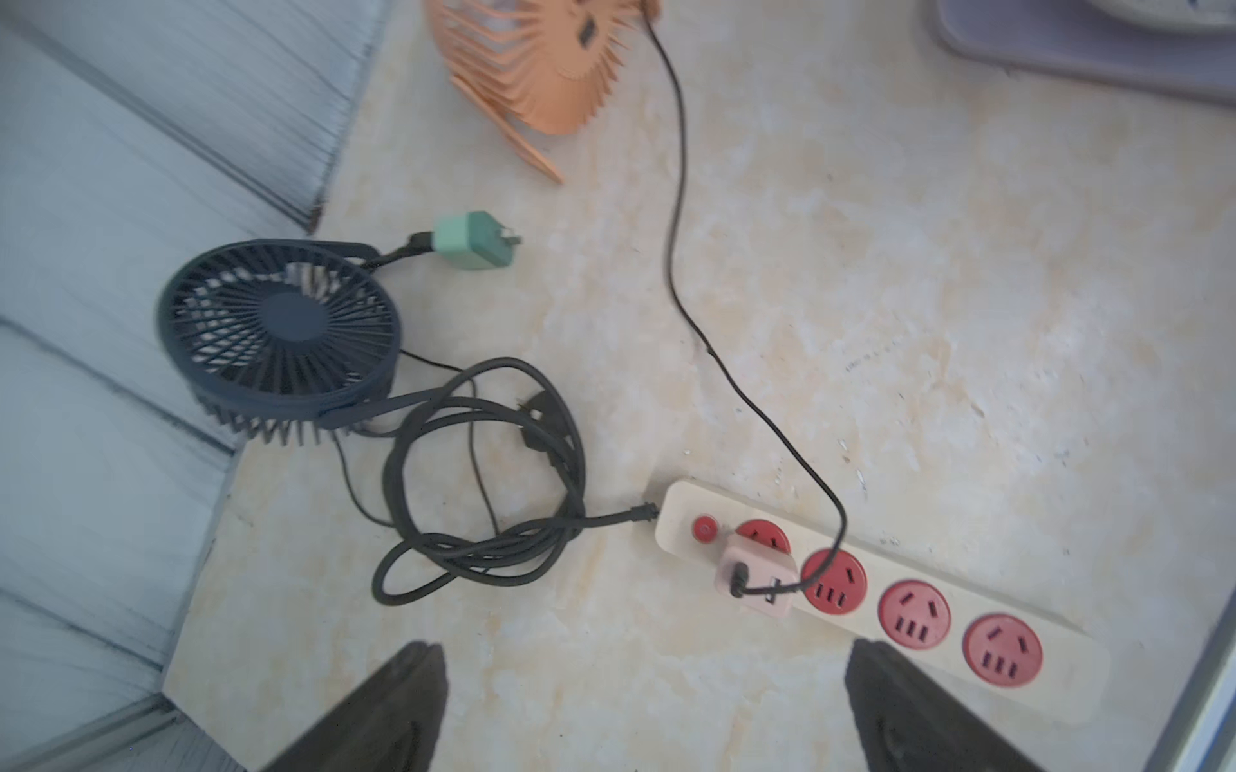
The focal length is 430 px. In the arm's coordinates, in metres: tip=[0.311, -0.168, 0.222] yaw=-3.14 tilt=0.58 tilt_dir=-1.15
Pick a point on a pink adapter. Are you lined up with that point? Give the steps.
Pink adapter: at (758, 579)
Going straight down, the gripper lands at: (707, 507)
Error right in the image ≈ 0.029 m
Error up in the image ≈ -0.027 m
Image right, in the arm's axes = (cos(yaw), sin(yaw)) = (cos(-3.14), sin(-3.14)) = (-1.000, -0.002)
Image up, in the arm's axes = (-sin(yaw), cos(yaw)) = (0.002, -1.000)
Move = error right × image right + error up × image up = 0.029 × (-1.000, -0.002) + (-0.027) × (0.002, -1.000) = (-0.029, 0.027) m
New position = tip + move = (0.311, -0.168) + (-0.029, 0.027) = (0.282, -0.141) m
Distance to move = √((-0.029)² + 0.027²) = 0.040 m
Lined up (within 0.02 m)? 0.040 ≥ 0.02, so no
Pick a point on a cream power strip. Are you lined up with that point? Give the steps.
Cream power strip: at (868, 588)
Going straight down, the gripper lands at: (707, 507)
Error right in the image ≈ 0.090 m
Error up in the image ≈ -0.039 m
Image right, in the arm's axes = (cos(yaw), sin(yaw)) = (cos(-3.14), sin(-3.14)) = (-1.000, -0.002)
Image up, in the arm's axes = (-sin(yaw), cos(yaw)) = (0.002, -1.000)
Move = error right × image right + error up × image up = 0.090 × (-1.000, -0.002) + (-0.039) × (0.002, -1.000) = (-0.090, 0.039) m
New position = tip + move = (0.311, -0.168) + (-0.090, 0.039) = (0.221, -0.129) m
Distance to move = √((-0.090)² + 0.039²) = 0.098 m
Lined up (within 0.02 m)? 0.098 ≥ 0.02, so no
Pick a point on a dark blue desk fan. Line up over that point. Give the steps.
Dark blue desk fan: at (278, 328)
Going straight down, the gripper lands at: (707, 507)
Error right in the image ≈ -0.269 m
Error up in the image ≈ 0.109 m
Image right, in the arm's axes = (cos(yaw), sin(yaw)) = (cos(-3.14), sin(-3.14)) = (-1.000, -0.002)
Image up, in the arm's axes = (-sin(yaw), cos(yaw)) = (0.002, -1.000)
Move = error right × image right + error up × image up = -0.269 × (-1.000, -0.002) + 0.109 × (0.002, -1.000) = (0.269, -0.108) m
New position = tip + move = (0.311, -0.168) + (0.269, -0.108) = (0.580, -0.276) m
Distance to move = √(0.269² + (-0.108)²) = 0.290 m
Lined up to begin with (within 0.02 m)? 0.290 ≥ 0.02, so no
